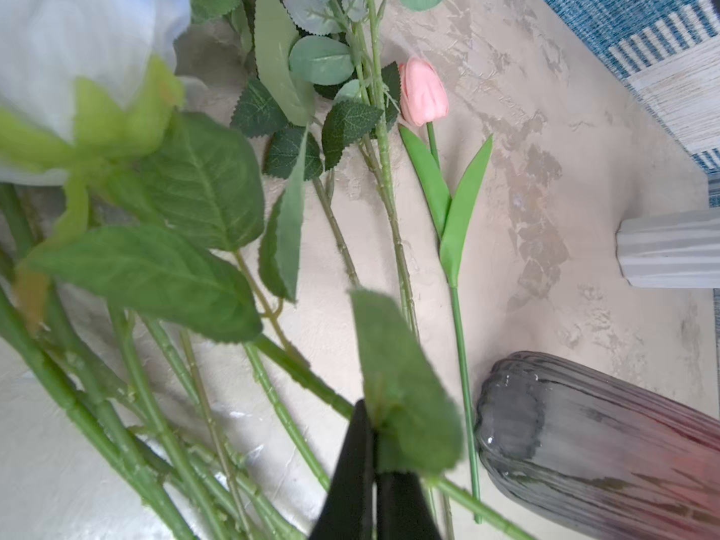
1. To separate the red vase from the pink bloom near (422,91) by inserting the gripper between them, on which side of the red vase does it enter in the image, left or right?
Left
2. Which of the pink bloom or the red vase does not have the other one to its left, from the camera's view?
The pink bloom
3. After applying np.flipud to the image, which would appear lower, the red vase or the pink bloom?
The pink bloom
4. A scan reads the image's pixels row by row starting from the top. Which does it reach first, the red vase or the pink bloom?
The pink bloom
